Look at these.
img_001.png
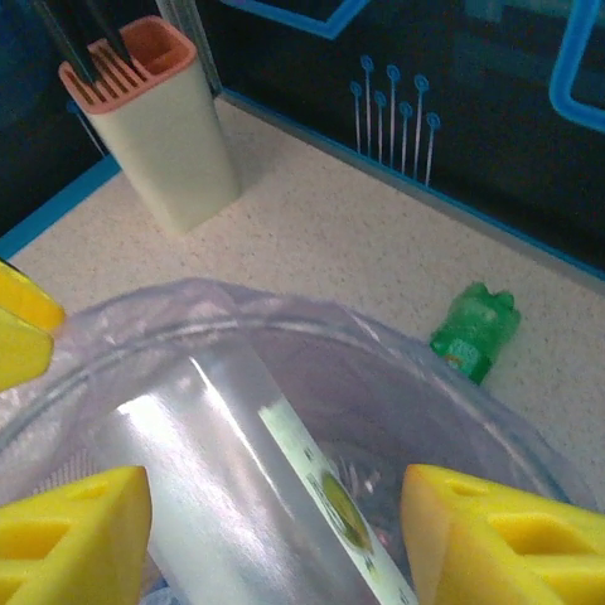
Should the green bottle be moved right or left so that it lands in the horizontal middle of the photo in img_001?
left

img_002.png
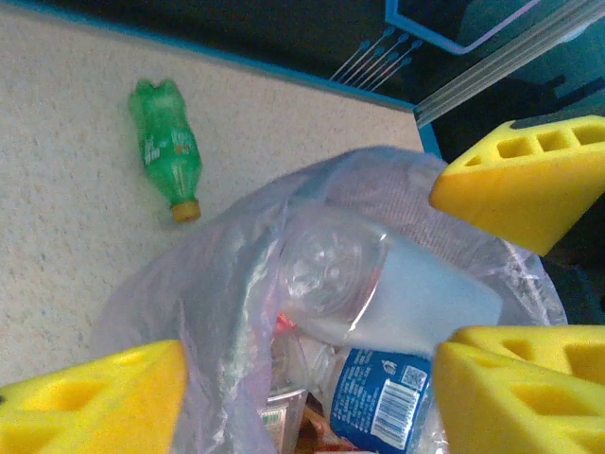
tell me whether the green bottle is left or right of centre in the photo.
left

